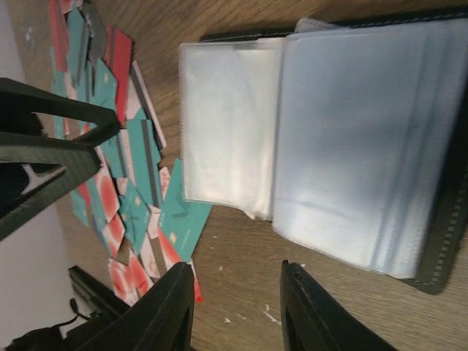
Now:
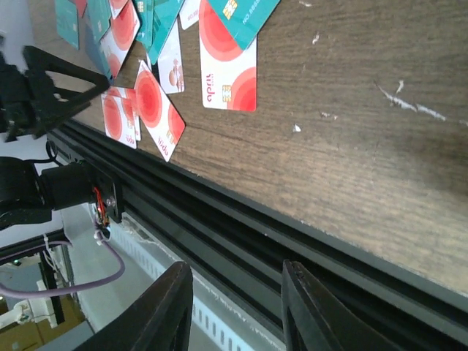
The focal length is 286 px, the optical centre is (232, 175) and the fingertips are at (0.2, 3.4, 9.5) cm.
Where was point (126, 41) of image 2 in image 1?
[118, 237]
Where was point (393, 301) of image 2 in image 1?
out of view
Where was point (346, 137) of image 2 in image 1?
[253, 332]
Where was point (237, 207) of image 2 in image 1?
out of view
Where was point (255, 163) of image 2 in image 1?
[212, 338]
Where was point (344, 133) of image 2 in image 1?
[251, 329]
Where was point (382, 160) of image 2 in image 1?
out of view
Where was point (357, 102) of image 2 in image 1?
[251, 311]
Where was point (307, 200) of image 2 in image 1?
out of view
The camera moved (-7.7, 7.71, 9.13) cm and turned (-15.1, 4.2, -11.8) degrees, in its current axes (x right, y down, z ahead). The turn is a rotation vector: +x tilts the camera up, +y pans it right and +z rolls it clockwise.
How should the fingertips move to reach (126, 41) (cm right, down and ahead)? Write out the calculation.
Same point in image 1: (118, 237)
Lens distortion: small
With the camera's turn undone = (118, 237) rotated by (15.1, -4.2, 11.8) degrees = (92, 135)
Shift in y = 135 - 41 = 94 px
Pixels from centre = 135 - 175 = -40 px
Depth = (focal length * move down - pixels from centre * move ahead) / shift = (286 * 7.71 - (-40) * 9.13) / 94 = (2205.06 - (-365.2)) / 94 = 2570.26 / 94 = 27.3 cm
Right of the camera ~ -10.3 cm
Down from the camera ~ -13.0 cm
Offset = (right, down, depth) - fingertips = (-10.3, -13.0, 27.3) - (0.2, 3.4, 9.5) = (-10.5, -16.4, 17.8) cm
Would the fingertips close on that exact spot? no
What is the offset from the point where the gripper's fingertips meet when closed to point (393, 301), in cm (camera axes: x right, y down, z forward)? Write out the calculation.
Same point in image 1: out of view, so can't triangulate
Estimated depth ~ 14.4 cm
Right of the camera = (x - centre x) * depth / focal length = (393 - 232) * 14.4 / 286 = 8.1 cm
Down from the camera = (y - centre y) * depth / focal length = (301 - 175) * 14.4 / 286 = 6.3 cm
Offset = (right, down, depth) - fingertips = (8.1, 6.3, 14.4) - (0.2, 3.4, 9.5) = (7.9, 2.9, 4.9) cm
Would the fingertips close on that exact spot? no
